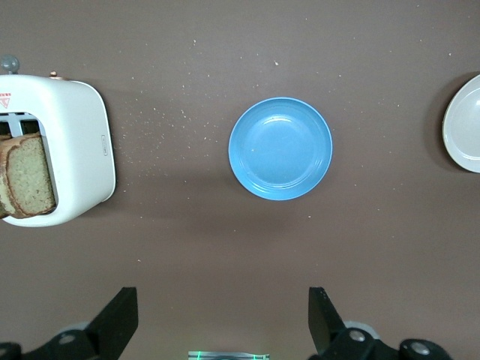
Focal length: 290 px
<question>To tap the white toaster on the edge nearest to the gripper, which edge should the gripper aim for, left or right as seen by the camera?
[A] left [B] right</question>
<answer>B</answer>
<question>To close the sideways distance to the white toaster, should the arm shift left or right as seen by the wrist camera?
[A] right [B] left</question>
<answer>B</answer>
